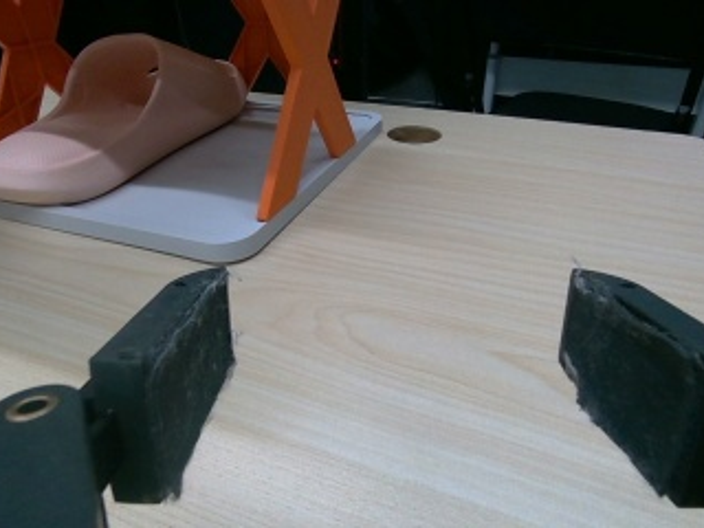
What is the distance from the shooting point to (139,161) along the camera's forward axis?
33.8 cm

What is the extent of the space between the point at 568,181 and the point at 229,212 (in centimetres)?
24.1

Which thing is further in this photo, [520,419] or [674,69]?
[674,69]

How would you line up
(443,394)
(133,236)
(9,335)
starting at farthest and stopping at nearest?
(133,236)
(9,335)
(443,394)

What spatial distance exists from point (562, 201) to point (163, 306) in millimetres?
302

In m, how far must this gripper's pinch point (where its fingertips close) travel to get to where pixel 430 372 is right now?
0.094

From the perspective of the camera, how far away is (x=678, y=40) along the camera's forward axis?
2.844ft

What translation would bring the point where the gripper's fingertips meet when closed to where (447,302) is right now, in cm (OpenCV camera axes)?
(3.7, 1.2, 12.1)

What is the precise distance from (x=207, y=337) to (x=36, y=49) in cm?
39.3

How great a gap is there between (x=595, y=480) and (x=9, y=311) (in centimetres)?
26.3

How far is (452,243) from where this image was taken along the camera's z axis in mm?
279

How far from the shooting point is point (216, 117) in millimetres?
416

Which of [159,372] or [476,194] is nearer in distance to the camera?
[159,372]

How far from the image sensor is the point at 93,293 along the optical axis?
0.242 m

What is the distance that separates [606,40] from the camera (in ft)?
2.923

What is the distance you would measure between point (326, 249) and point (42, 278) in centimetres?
15.3

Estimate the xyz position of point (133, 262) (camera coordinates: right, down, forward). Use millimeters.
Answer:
(-122, -1, 266)

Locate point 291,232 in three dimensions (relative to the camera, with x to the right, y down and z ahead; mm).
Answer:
(-37, -19, 291)

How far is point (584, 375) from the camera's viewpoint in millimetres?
89

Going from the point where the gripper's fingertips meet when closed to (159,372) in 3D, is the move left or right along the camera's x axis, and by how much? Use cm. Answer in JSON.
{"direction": "left", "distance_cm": 3.6}

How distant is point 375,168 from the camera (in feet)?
1.215

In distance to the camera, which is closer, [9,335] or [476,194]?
[9,335]

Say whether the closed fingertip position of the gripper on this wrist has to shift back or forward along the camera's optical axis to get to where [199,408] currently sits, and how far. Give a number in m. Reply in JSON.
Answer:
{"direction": "back", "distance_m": 0.032}

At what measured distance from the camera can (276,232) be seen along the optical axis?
0.283 metres

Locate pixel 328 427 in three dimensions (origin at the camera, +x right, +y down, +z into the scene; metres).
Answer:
(-0.008, 0.060, 0.174)

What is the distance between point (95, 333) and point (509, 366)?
0.184 m

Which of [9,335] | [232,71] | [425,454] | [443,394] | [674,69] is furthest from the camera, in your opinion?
[674,69]
